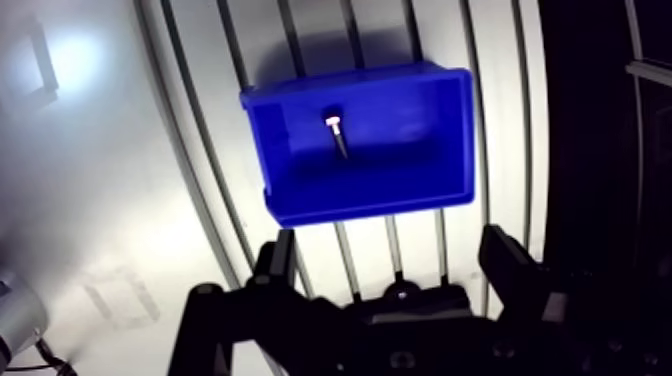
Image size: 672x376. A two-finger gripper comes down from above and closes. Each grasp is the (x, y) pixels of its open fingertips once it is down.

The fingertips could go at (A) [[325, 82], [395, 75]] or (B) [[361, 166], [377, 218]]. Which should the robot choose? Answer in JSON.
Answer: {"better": "B", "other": "too_narrow"}

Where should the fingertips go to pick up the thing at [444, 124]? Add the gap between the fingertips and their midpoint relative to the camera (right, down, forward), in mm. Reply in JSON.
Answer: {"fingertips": [[353, 44], [367, 111]], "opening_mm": 51, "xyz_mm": [28, -83, 271]}

